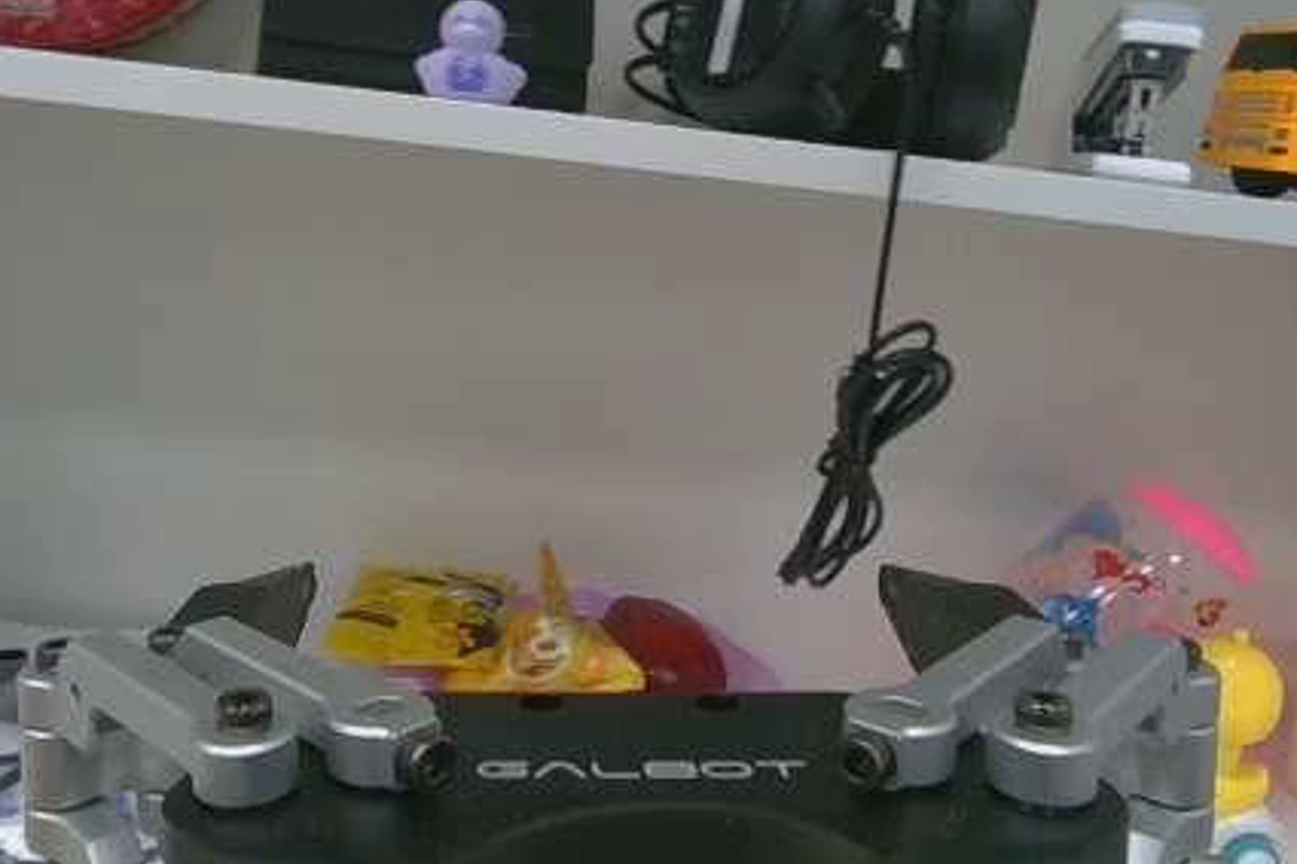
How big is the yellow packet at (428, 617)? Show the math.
Actual size ≈ 8.6 cm
Edges: (341, 613), (503, 622)
Apparent size = √((503 - 341)² + (622 - 613)²) = 162 px
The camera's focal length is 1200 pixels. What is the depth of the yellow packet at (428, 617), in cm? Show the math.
Distance from the camera = focal length × actual size / apparent size = 1200 × 8.6 / 162 = 63.7 cm
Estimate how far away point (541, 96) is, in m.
0.596
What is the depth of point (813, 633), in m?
0.765
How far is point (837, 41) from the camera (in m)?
0.482
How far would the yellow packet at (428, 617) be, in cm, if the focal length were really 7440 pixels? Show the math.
Distance from the camera = focal length × actual size / apparent size = 7440 × 8.6 / 162 = 395.0 cm
